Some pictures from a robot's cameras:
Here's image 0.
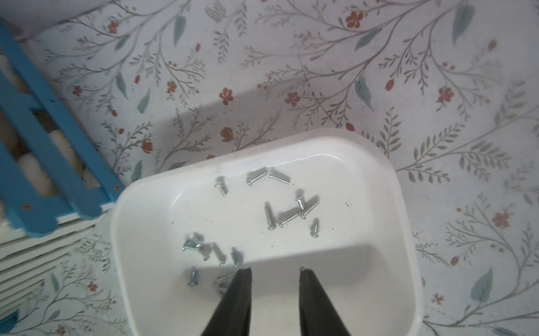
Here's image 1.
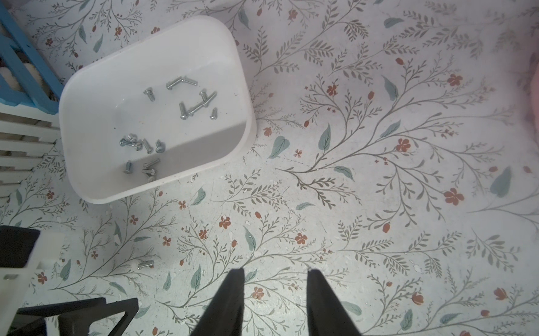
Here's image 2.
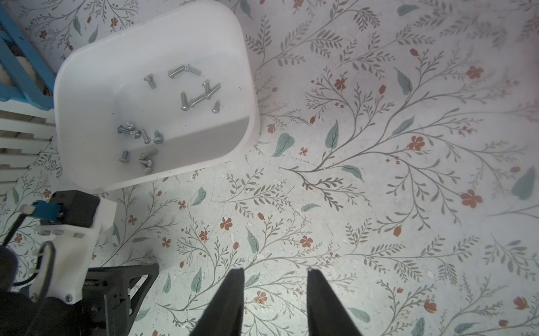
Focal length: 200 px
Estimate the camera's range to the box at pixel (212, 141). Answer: 10.9in from the camera.
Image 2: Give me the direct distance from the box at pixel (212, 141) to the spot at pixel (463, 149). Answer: About 11.6in apart.
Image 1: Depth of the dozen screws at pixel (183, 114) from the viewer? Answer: Roughly 11.6in from the viewpoint.
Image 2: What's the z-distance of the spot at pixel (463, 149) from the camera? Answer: It's 8.5in away.
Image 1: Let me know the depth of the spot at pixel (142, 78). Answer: Around 11.7in.
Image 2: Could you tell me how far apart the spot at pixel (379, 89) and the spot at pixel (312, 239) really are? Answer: 7.2in or so.
